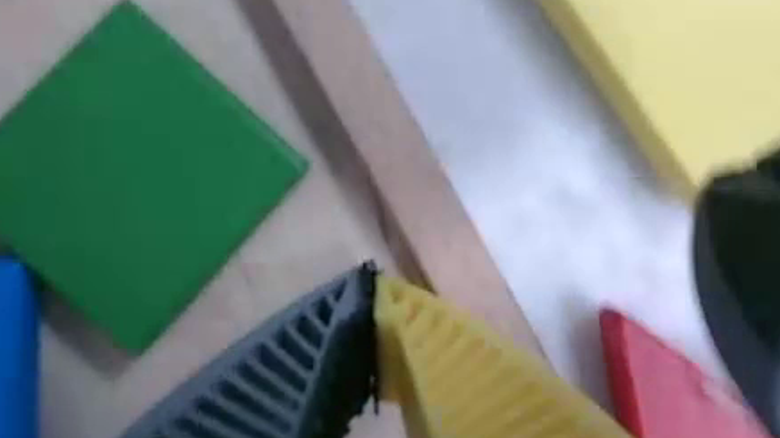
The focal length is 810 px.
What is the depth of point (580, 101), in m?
0.135
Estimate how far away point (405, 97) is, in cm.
13.1
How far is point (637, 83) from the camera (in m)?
0.127
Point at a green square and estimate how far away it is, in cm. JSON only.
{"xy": [127, 174], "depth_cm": 11.5}
